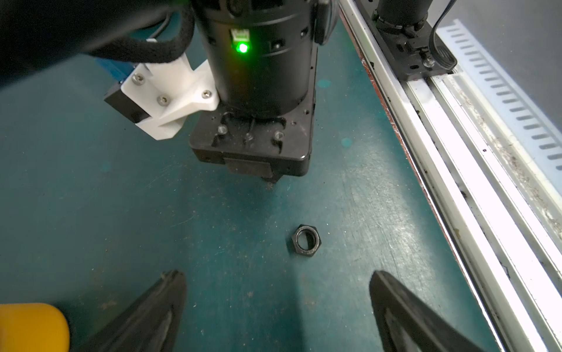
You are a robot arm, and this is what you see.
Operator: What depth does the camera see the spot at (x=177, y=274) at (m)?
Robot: Somewhere near 0.091 m.
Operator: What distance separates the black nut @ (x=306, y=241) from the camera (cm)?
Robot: Somewhere near 18.0 cm.
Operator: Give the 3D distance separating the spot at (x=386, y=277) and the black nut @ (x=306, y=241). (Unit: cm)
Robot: Approximately 9.8 cm.
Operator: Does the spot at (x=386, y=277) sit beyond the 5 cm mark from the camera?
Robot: Yes.
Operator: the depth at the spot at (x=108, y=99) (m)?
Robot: Its depth is about 0.120 m.
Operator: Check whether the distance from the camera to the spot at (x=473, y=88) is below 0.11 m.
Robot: No.
